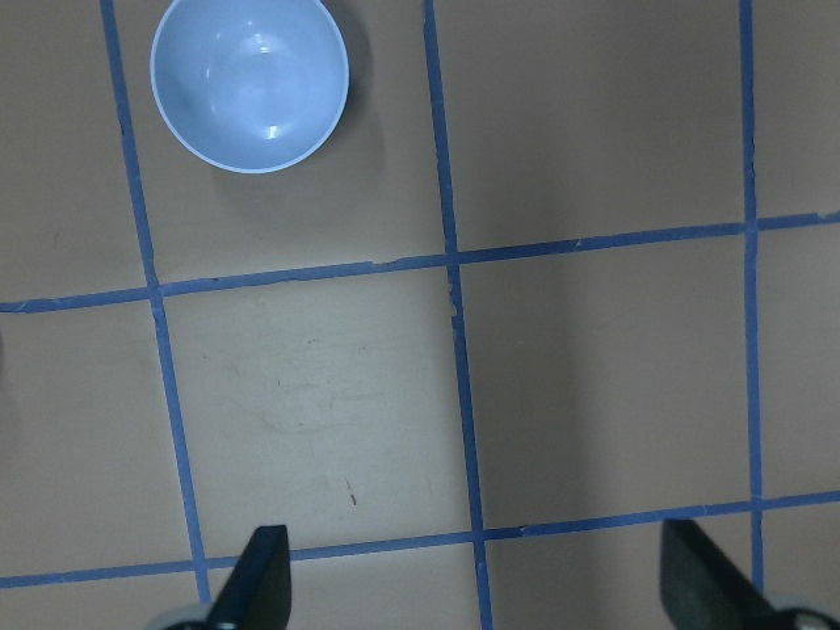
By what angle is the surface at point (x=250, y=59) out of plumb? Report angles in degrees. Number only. 80
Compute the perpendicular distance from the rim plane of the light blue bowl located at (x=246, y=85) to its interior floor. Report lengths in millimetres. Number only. 48
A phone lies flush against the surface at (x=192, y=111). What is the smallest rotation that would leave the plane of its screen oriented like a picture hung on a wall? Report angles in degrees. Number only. 28
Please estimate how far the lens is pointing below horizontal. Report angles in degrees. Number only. 82
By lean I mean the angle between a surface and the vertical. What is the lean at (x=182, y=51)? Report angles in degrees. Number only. 29
